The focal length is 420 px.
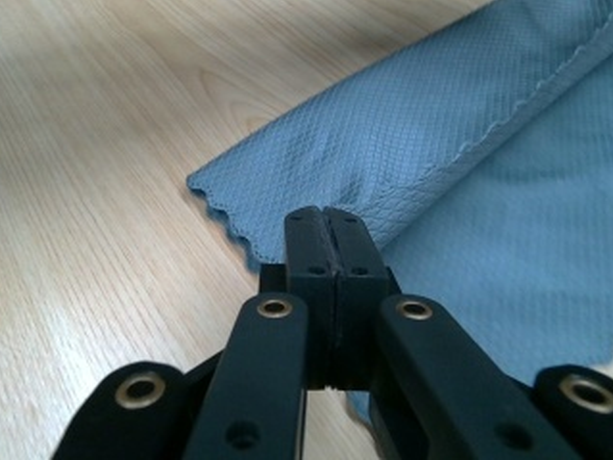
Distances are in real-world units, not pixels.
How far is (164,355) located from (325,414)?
0.167 ft

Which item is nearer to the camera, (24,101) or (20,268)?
(20,268)

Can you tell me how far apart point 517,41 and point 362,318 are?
0.173 metres

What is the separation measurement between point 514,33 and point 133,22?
0.662ft

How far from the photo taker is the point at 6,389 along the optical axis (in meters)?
0.118

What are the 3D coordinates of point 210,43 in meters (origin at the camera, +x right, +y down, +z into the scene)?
(-0.052, -0.101, 0.223)

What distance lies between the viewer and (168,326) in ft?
0.426

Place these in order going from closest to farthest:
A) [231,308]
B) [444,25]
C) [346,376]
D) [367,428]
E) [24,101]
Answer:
[346,376] < [367,428] < [231,308] < [24,101] < [444,25]

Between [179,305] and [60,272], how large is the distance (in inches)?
1.82

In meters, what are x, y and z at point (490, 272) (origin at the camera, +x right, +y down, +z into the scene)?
(0.061, 0.014, 0.141)

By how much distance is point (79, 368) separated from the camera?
0.400 feet

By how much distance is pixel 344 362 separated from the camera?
7.8 cm

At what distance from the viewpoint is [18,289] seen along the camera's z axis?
0.450 feet

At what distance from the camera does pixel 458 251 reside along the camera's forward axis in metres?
0.142

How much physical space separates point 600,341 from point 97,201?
17.8cm

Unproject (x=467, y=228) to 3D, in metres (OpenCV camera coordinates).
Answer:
(0.056, -0.001, 0.150)

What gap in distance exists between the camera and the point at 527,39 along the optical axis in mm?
191

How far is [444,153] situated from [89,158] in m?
0.143

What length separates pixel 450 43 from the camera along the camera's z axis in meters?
0.188

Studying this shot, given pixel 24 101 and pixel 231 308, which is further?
pixel 24 101

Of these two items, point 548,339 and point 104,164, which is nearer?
point 548,339

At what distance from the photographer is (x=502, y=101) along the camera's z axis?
0.171 metres

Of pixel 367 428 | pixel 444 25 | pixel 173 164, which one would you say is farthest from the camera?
pixel 444 25
